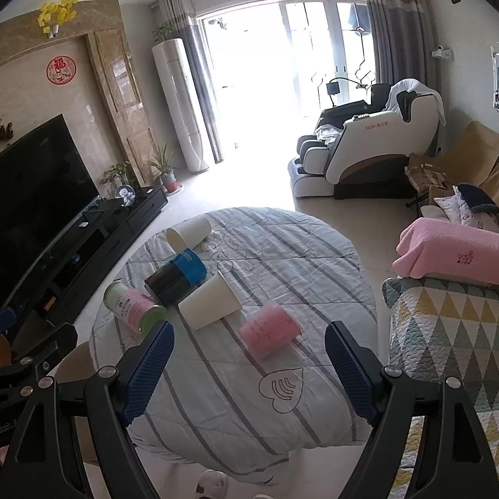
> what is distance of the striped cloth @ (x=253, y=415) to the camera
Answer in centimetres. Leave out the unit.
26.8
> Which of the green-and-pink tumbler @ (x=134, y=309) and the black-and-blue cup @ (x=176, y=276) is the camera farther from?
black-and-blue cup
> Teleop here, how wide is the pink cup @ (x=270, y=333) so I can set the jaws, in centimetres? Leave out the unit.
7.3
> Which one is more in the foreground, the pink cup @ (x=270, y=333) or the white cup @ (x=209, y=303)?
pink cup
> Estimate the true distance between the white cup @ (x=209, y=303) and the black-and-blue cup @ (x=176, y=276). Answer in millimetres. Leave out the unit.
94
